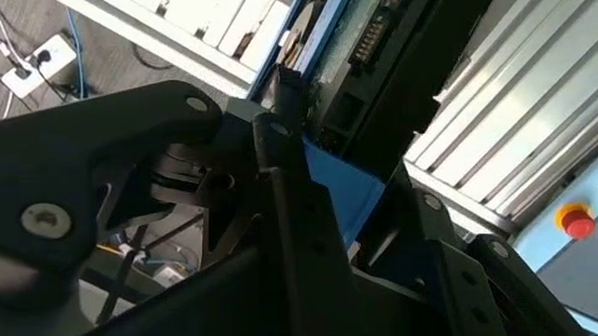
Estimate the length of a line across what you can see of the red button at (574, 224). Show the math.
True span ≈ 3.1 cm
Edges: (562, 224), (594, 224)
Span in pixels = 594 − 562 = 32 px
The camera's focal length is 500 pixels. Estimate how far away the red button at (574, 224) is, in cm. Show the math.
Distance from the camera = focal length × true span / span in pixels = 500 × 3.1 / 32 = 48.4 cm
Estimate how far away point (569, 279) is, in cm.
57.3
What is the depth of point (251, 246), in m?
0.088
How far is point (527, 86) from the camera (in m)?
0.486
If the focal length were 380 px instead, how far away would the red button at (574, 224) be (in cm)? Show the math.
Distance from the camera = focal length × true span / span in pixels = 380 × 3.1 / 32 = 36.8 cm
